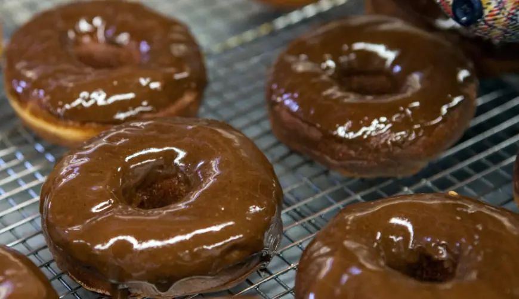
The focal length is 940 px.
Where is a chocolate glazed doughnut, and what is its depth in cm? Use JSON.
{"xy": [370, 96], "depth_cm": 40.1}
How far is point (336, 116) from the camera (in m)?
0.394
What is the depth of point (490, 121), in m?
0.440
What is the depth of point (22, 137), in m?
0.443
